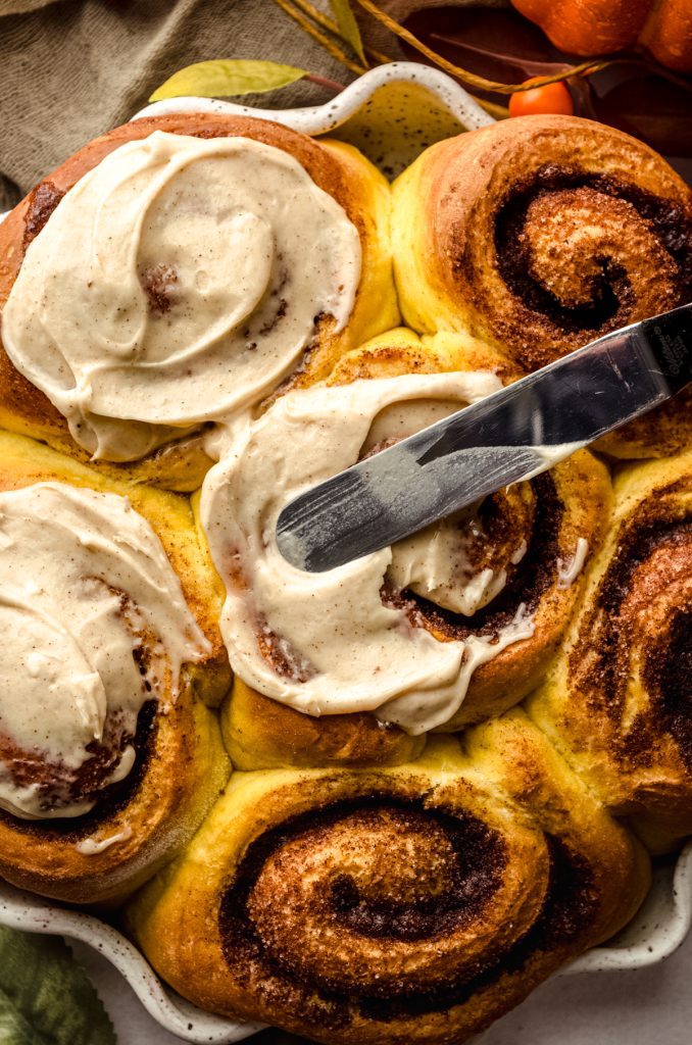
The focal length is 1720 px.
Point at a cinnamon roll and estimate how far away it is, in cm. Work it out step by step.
Pixel: (404, 594)
Edges: (301, 763), (483, 346)
Span in the image = √((483 − 301)² + (763 − 346)²) = 455 px
Actual span ≈ 11.2 cm
Distance from the camera = focal length × actual span ÷ span in the image = 1720 × 11.2 ÷ 455 = 42.3 cm
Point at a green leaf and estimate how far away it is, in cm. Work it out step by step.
Pixel: (227, 79)
Edges: (156, 89), (306, 70)
Span in the image = √((306 − 156)² + (89 − 70)²) = 151 px
Actual span ≈ 4.2 cm
Distance from the camera = focal length × actual span ÷ span in the image = 1720 × 4.2 ÷ 151 = 47.8 cm
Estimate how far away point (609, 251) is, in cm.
42.4
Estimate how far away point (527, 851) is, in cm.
43.5
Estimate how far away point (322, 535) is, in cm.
41.8
